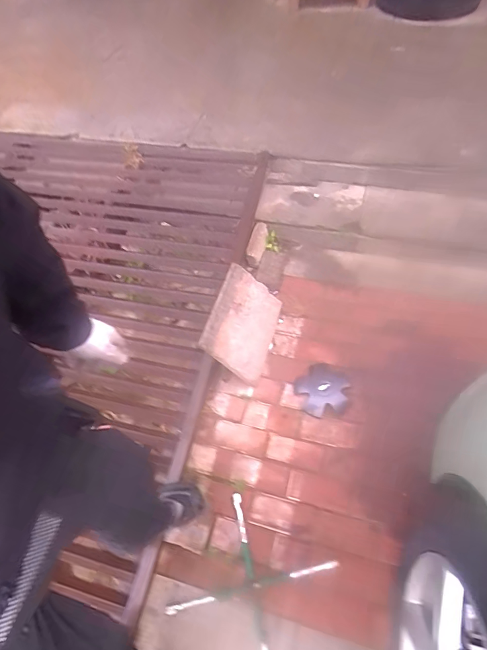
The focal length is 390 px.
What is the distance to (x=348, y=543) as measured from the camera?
1.175m

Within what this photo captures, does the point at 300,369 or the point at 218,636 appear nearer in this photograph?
the point at 218,636

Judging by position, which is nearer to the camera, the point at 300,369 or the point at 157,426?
the point at 157,426

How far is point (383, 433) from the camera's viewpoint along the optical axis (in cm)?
137.6

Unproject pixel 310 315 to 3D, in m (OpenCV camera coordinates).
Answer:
(0.278, -0.040, 1.626)

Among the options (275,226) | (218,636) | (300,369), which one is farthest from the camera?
(275,226)

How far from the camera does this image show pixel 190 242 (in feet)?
5.486

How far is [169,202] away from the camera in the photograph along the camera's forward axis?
1756 mm

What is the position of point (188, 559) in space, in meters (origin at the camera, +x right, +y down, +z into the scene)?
(-0.159, 0.684, 1.147)

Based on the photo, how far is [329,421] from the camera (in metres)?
1.382

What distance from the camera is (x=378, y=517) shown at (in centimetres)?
121.4

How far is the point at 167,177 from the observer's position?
5.884ft

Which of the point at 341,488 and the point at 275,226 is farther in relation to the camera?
the point at 275,226

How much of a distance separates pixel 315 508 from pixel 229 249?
39.11 inches

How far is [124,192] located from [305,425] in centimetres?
127.7

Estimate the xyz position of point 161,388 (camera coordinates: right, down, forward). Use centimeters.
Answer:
(-28.7, 22.0, 136.8)

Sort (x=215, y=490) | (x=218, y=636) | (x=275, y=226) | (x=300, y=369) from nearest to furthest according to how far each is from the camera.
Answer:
(x=218, y=636), (x=215, y=490), (x=300, y=369), (x=275, y=226)

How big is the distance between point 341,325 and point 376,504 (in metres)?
0.672

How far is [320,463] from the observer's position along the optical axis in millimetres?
1307

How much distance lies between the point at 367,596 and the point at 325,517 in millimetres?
221

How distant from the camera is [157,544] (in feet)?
3.647

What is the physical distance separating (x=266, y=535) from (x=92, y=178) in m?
1.671

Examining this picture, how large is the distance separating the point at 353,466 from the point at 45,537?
105.6cm
